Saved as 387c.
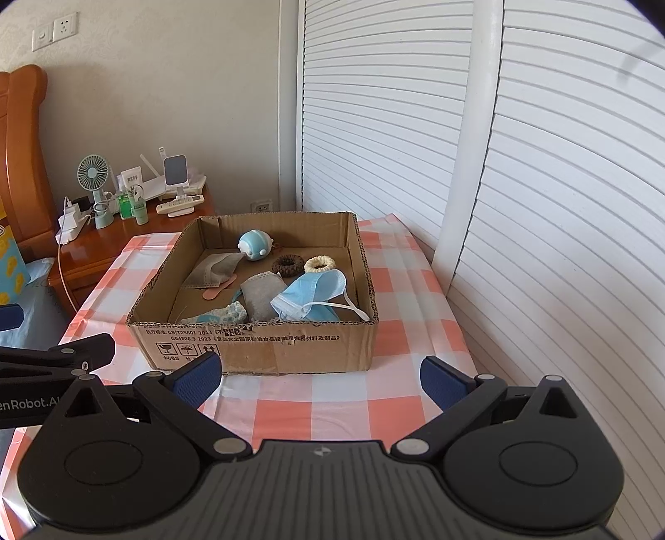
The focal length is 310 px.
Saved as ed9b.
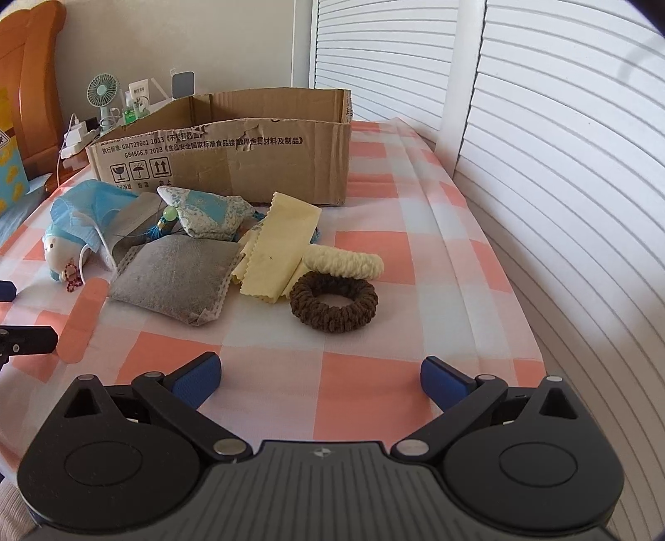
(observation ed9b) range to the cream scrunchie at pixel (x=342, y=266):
16.7 cm.
